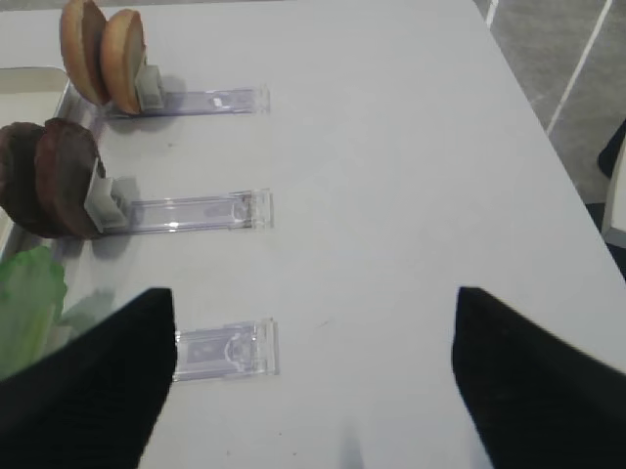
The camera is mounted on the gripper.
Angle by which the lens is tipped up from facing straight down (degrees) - 36 degrees
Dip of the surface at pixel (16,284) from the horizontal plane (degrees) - 81 degrees
